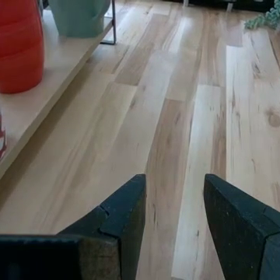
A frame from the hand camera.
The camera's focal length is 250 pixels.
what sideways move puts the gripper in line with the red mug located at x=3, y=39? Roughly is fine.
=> 0.16 meters left
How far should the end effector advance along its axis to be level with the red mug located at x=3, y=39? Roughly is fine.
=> 0.16 meters
